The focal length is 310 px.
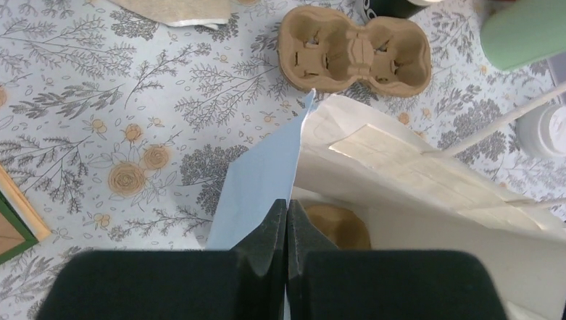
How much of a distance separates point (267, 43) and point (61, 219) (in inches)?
12.84

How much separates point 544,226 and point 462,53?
16.23 inches

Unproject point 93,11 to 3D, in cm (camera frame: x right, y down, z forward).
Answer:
(-22.3, -17.5, 37.2)

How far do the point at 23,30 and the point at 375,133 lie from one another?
0.405 metres

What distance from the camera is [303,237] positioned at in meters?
0.093

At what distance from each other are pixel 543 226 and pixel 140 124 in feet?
1.291

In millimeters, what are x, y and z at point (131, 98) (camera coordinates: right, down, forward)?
(-180, -73, 377)

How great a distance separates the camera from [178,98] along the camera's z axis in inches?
15.36

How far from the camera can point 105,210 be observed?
14.24 inches

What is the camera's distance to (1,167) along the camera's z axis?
0.338 metres

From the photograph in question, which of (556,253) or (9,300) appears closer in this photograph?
(556,253)

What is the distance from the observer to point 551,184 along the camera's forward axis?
1.776 ft

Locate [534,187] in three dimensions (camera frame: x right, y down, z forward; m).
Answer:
(0.446, 0.048, 0.530)

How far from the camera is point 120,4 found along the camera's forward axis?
1.223ft

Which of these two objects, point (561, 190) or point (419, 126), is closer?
point (419, 126)

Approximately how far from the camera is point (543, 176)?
0.537m

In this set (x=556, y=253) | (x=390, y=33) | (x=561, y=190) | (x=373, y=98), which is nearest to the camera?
(x=556, y=253)

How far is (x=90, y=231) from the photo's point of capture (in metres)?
0.357

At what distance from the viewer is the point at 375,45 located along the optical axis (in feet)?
1.458

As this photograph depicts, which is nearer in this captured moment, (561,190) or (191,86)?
(191,86)

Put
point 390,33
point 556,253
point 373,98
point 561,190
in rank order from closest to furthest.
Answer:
point 556,253 < point 390,33 < point 373,98 < point 561,190

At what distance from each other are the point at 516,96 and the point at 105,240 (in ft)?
2.206

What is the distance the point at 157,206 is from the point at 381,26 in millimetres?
369
